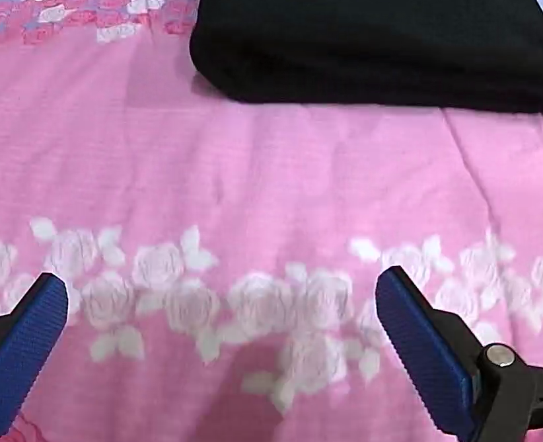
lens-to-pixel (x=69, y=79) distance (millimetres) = 232
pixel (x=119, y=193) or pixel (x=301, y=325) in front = pixel (x=301, y=325)
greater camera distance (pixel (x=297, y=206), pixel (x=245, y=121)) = pixel (x=245, y=121)
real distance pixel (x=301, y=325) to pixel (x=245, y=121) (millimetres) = 118
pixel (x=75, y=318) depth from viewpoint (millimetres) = 141
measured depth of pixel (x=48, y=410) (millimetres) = 117
